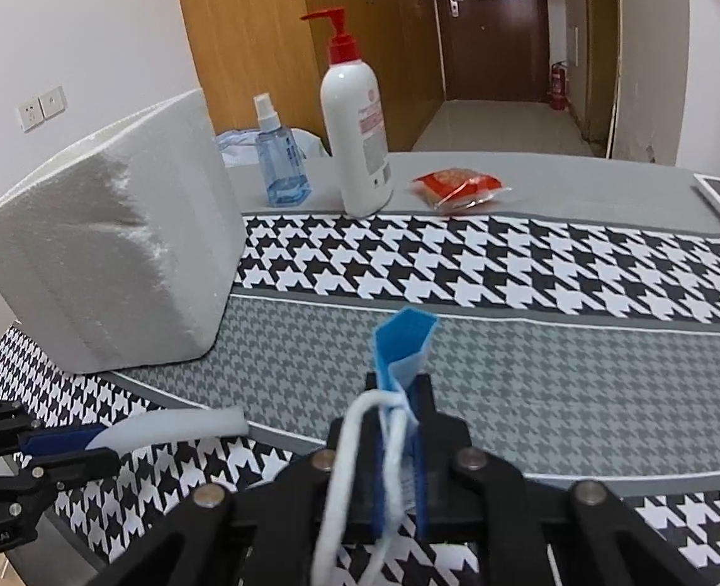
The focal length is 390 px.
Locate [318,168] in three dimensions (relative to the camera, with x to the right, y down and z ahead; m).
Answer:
(-0.057, -0.164, 0.492)

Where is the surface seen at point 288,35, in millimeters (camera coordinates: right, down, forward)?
(-289, -948, 1187)

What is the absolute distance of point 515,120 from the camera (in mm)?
2753

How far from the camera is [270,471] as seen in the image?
0.617 feet

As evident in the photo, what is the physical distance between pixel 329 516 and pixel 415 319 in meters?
0.072

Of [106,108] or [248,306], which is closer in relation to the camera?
[248,306]

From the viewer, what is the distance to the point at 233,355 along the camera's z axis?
0.261 m

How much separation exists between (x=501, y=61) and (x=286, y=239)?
11.979ft

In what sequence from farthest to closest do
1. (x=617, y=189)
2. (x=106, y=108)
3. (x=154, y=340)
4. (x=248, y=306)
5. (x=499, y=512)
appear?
1. (x=106, y=108)
2. (x=617, y=189)
3. (x=248, y=306)
4. (x=154, y=340)
5. (x=499, y=512)

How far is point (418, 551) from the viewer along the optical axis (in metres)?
0.143

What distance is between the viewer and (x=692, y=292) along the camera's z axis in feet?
0.691

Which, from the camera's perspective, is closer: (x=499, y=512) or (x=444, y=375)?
(x=499, y=512)

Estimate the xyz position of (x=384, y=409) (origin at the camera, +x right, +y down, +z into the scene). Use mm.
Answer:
(6, 30, 97)

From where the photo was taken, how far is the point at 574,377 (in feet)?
0.628

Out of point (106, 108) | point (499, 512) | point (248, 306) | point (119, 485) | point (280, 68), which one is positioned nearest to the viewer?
point (499, 512)

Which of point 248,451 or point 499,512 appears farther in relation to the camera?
point 248,451

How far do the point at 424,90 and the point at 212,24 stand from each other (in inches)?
76.58

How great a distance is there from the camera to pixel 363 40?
156.6 centimetres

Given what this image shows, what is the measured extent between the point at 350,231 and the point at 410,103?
7.853ft

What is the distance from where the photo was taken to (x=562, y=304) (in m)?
0.235

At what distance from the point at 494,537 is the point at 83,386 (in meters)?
0.337

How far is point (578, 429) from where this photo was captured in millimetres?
167

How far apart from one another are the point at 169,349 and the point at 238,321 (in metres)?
0.060
